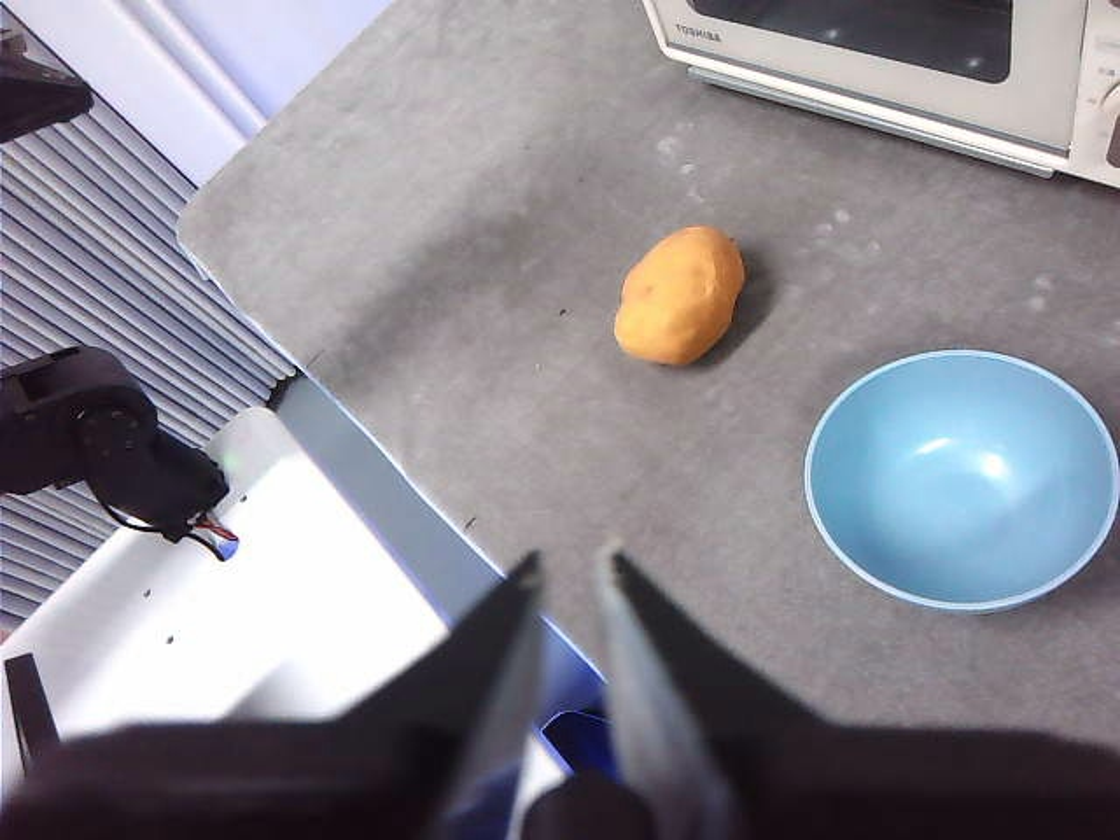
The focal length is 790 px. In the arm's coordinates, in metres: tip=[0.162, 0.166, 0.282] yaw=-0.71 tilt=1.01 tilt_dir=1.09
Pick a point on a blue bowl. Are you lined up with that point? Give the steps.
Blue bowl: at (963, 476)
Spot straight below the gripper: (776, 809)
Error right in the picture ≈ 0.111 m
Error up in the picture ≈ 0.140 m
Picture right, in the arm's axes = (cos(yaw), sin(yaw)) = (cos(-0.71), sin(-0.71)) = (0.758, -0.652)
Picture up, in the arm's axes = (-sin(yaw), cos(yaw)) = (0.652, 0.758)
Move = error right × picture right + error up × picture up = 0.111 × (0.758, -0.652) + 0.140 × (0.652, 0.758) = (0.175, 0.034) m
Target = tip + move = (0.162, 0.166) + (0.175, 0.034) = (0.337, 0.200) m
Length of the move = √(0.175² + 0.034²) = 0.178 m
Lined up (within 0.02 m)? 0.178 ≥ 0.02, so no
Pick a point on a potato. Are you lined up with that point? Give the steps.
Potato: at (683, 287)
Spot straight below the gripper: (776, 809)
Error right in the picture ≈ -0.010 m
Error up in the picture ≈ 0.257 m
Picture right, in the arm's axes = (cos(yaw), sin(yaw)) = (cos(-0.71), sin(-0.71)) = (0.758, -0.652)
Picture up, in the arm's axes = (-sin(yaw), cos(yaw)) = (0.652, 0.758)
Move = error right × picture right + error up × picture up = -0.010 × (0.758, -0.652) + 0.257 × (0.652, 0.758) = (0.160, 0.201) m
Target = tip + move = (0.162, 0.166) + (0.160, 0.201) = (0.322, 0.367) m
Length of the move = √(0.160² + 0.201²) = 0.257 m
Lined up (within 0.02 m)? 0.257 ≥ 0.02, so no
